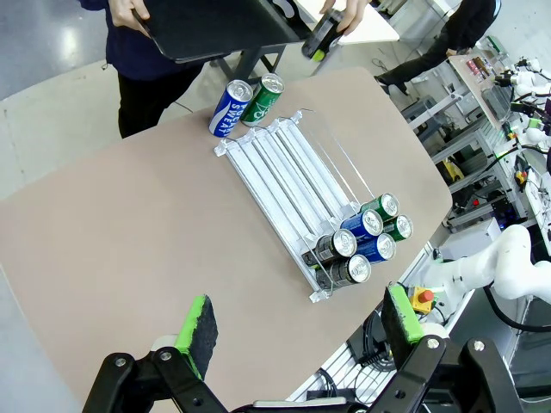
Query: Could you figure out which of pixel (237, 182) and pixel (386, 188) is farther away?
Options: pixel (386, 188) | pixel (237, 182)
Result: pixel (386, 188)
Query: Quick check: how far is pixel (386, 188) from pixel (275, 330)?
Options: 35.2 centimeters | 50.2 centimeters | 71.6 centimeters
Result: 50.2 centimeters
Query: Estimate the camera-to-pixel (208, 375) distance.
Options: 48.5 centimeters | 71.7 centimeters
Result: 48.5 centimeters
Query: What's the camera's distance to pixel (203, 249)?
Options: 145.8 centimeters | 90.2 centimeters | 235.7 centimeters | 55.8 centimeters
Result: 55.8 centimeters
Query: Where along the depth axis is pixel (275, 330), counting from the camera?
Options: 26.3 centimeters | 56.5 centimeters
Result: 56.5 centimeters
